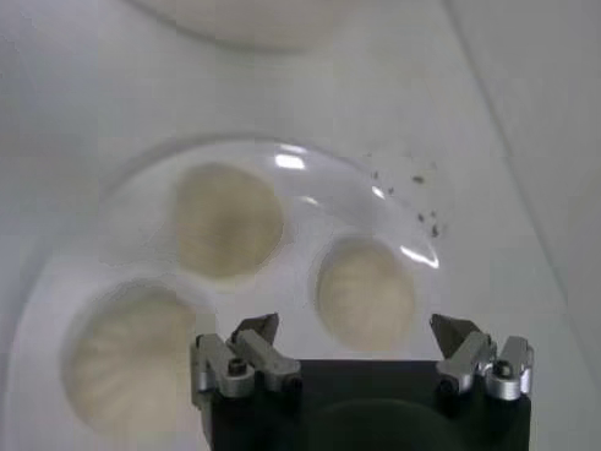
Ranking the spot at (566, 76) and the spot at (283, 152) by depth, the farther comes out as the spot at (566, 76).
The camera's distance to the spot at (328, 384) comes out to 15.0 centimeters.
The camera is separated from the spot at (337, 244) by 33.1 centimeters.
From the lens, the spot at (245, 130) is about 31.6 centimeters away.
In this image, the spot at (542, 217) is behind the spot at (313, 324) by roughly 11.2 centimeters.
The spot at (283, 152) and the spot at (566, 76) sit about 31.5 centimeters from each other.
